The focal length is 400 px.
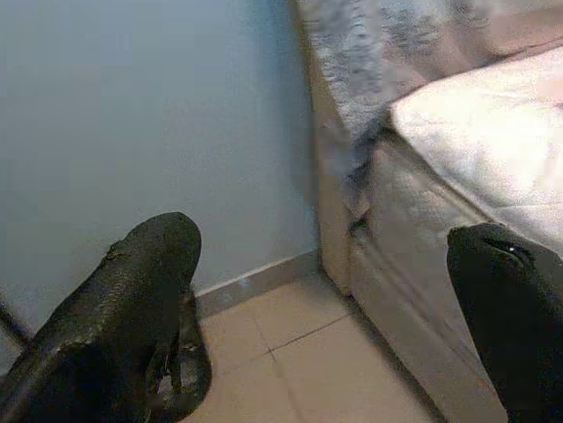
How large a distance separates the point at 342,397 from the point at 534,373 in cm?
91.1

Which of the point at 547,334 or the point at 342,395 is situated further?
the point at 342,395

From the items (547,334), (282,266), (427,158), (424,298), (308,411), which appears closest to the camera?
(547,334)

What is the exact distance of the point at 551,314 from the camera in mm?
64

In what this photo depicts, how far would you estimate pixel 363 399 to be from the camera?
878 mm

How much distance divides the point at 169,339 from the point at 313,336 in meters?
0.975

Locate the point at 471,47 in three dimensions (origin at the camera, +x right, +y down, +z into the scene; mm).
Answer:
(375, -322, 772)

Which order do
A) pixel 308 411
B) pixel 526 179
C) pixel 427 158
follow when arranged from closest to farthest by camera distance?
1. pixel 526 179
2. pixel 427 158
3. pixel 308 411

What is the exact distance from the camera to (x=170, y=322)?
0.272ft

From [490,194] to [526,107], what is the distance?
0.614ft

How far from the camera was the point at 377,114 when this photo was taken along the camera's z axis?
0.693m

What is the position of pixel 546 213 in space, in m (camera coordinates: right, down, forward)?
(0.336, 0.003, 0.496)

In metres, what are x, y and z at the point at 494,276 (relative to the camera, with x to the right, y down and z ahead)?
(0.042, 0.013, 0.079)

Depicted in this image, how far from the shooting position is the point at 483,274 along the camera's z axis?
0.271 feet

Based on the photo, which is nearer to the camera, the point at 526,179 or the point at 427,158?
the point at 526,179

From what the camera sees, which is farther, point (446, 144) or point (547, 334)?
point (446, 144)

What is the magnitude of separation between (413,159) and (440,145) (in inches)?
2.37

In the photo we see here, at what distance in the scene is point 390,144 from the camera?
71.2cm

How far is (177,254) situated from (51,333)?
1.18 inches

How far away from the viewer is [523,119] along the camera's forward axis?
60.1 centimetres

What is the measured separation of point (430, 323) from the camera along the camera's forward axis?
0.761m

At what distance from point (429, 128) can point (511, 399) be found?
2.064 ft

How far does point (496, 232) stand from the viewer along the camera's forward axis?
8.6 centimetres
